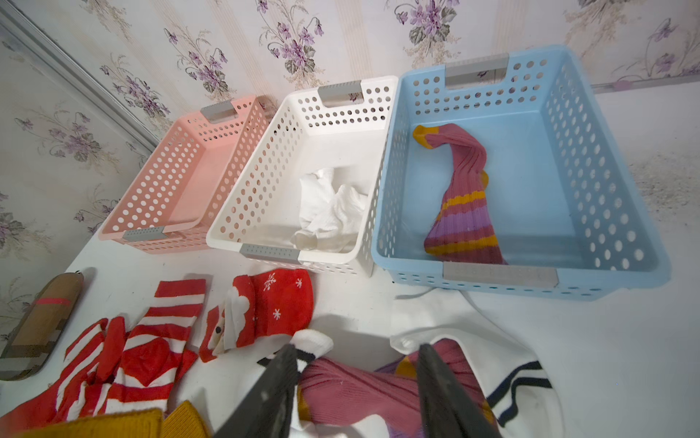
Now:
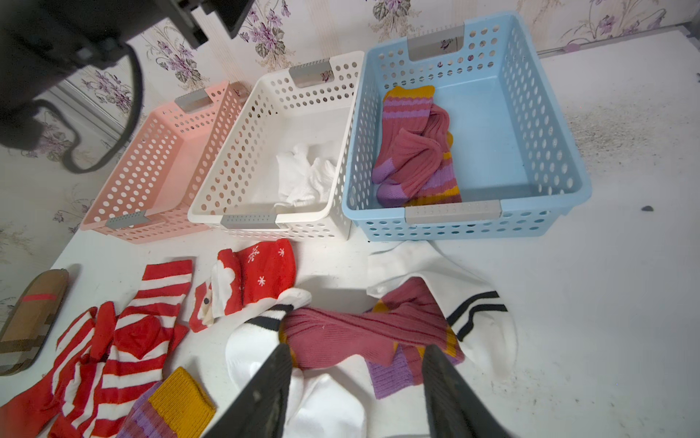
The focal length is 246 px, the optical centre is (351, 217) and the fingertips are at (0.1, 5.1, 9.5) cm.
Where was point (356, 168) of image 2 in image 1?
[386, 206]
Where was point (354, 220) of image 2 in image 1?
[384, 268]
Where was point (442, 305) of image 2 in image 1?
[480, 378]
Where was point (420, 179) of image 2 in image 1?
[454, 224]
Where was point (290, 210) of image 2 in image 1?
[311, 242]
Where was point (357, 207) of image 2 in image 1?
[386, 249]
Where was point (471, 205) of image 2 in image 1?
[522, 270]
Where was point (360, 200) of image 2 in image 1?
[388, 240]
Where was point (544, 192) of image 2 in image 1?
[601, 255]
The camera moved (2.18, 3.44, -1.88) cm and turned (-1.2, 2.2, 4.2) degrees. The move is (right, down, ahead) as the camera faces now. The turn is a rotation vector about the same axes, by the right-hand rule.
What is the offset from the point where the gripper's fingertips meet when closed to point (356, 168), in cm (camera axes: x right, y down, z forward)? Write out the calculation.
In image 1: (386, 206)
Lens distortion: small, but non-square pixels can throw off triangulation
Depth by eye: about 29.5 cm
Right of the camera: about 0.5 cm
Down from the camera: about -5.5 cm
Offset = (right, down, depth) - fingertips = (0.5, -5.5, 29.5) - (0.1, 5.1, 9.5) = (0.4, -10.6, 20.0) cm
If I closed now, would that point be between the fingertips? no
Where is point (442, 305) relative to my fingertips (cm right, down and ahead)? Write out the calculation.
In image 1: (480, 378)
Lens distortion: small
Without the rotation = (480, 378) rotated by (1.2, -2.2, -4.2) degrees = (477, 359)
Disparity in y = 359 - 305 = 54 px
Pixels from centre = 359 - 217 = 142 px
Depth = (focal length * move down - pixels from centre * move ahead) / disparity = (246 * 3.44 - 142 * (-1.88)) / 54 = (846.24 - (-266.96)) / 54 = 1113.2 / 54 = 20.6 cm
Right of the camera: about 7.6 cm
Down from the camera: about 6.9 cm
Offset = (right, down, depth) - fingertips = (7.6, 6.9, 20.6) - (0.1, 5.1, 9.5) = (7.5, 1.8, 11.1) cm
If I closed now, would that point be between the fingertips? no
